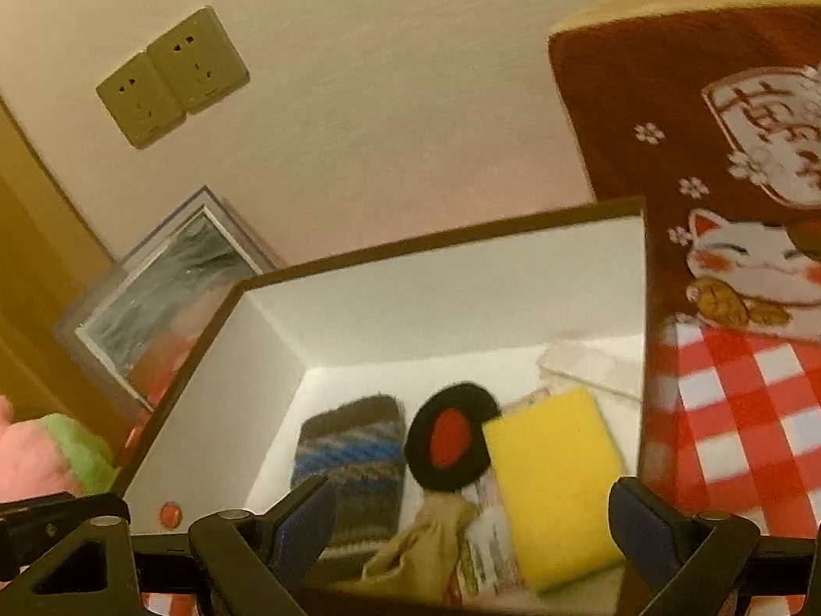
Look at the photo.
Is the brown lucky-cat cushion or the yellow sponge the nearer one? The brown lucky-cat cushion.
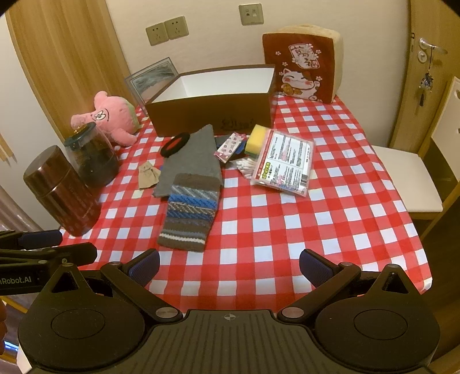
Is the pink plush toy or the striped knitted scarf the nearer one? The striped knitted scarf.
